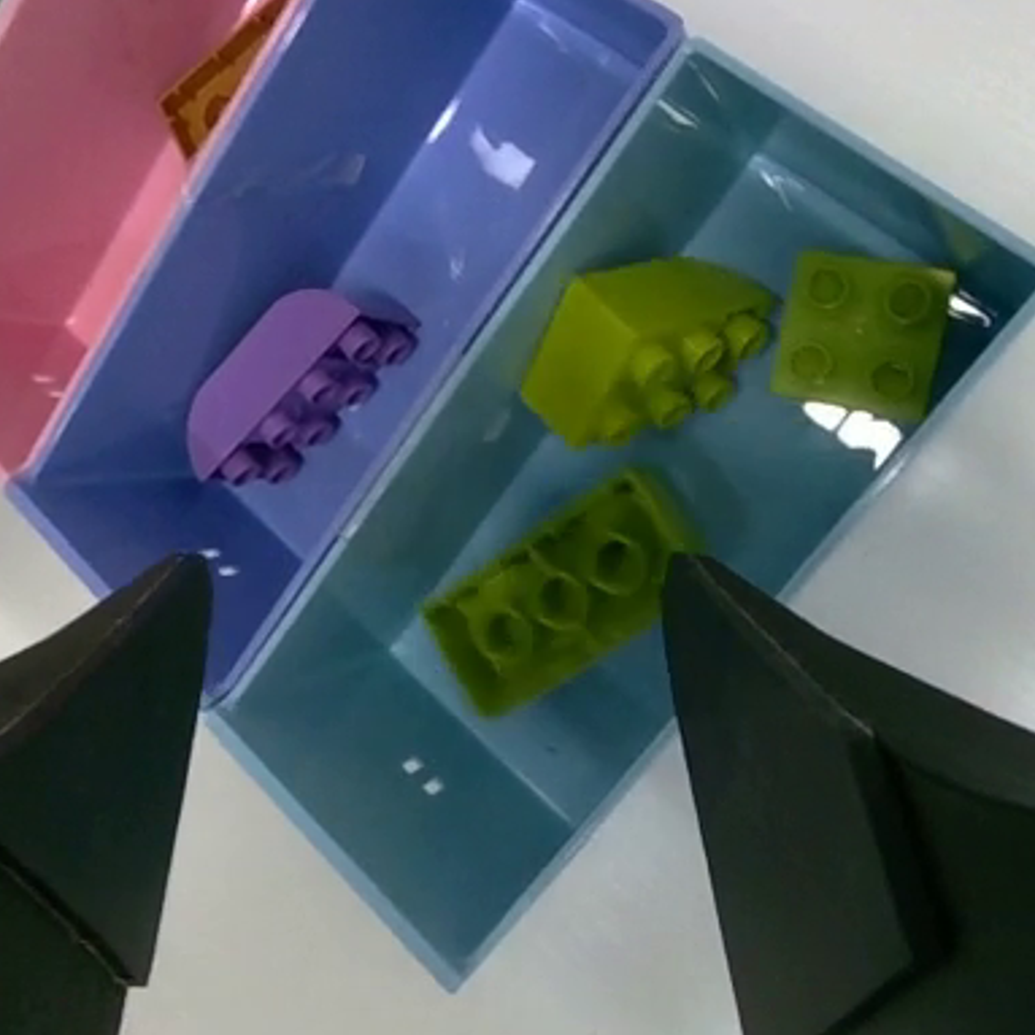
Dragging a cursor across the photo from the left edge to the right edge, which would it pass first, the green brick at (863, 320) or the green lego at (576, 587)?

the green lego

Because of the green brick at (863, 320), which side of the frame is the risky lane, right or left?

right

If someone viewed this photo upside down, would the green brick at (863, 320) look higher than the green lego at (576, 587) to them?

no

